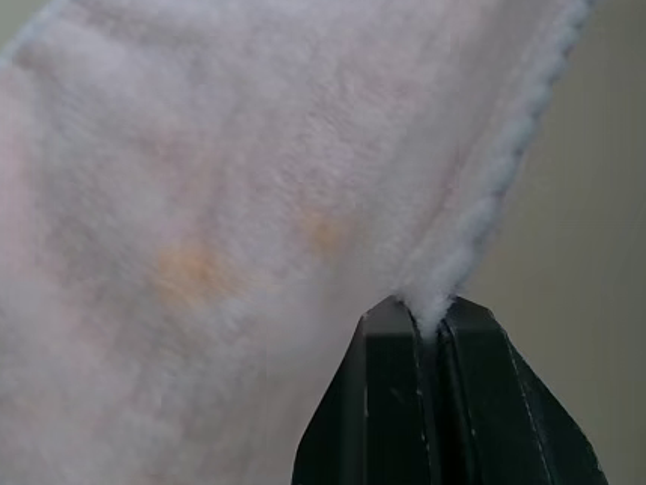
Give the depth of the point at column 389, row 338 relative to the camera. Use a full sentence. Answer: The camera sees the point at column 389, row 338 at a depth of 74 millimeters.
the depth at the point at column 182, row 45? Use a full sentence. Answer: Along the camera's viewing axis, the point at column 182, row 45 is 220 millimeters out.
For this image, determine the depth of the point at column 169, row 414. Use a full sentence. Answer: From the lens, the point at column 169, row 414 is about 129 millimeters away.
How far away from the viewer does the point at column 554, row 407 sit? Use a full sentence. Answer: Seen from the camera, the point at column 554, row 407 lies at a depth of 65 millimeters.
What's the camera's distance to the point at column 172, row 65? Use a full sentence. Answer: From the look of it, the point at column 172, row 65 is 216 millimeters from the camera.
Is the point at column 65, row 155 or the point at column 356, row 178 the nearer one? Use a full sentence. Answer: Between the point at column 65, row 155 and the point at column 356, row 178, the one that comes first in depth is the point at column 356, row 178.
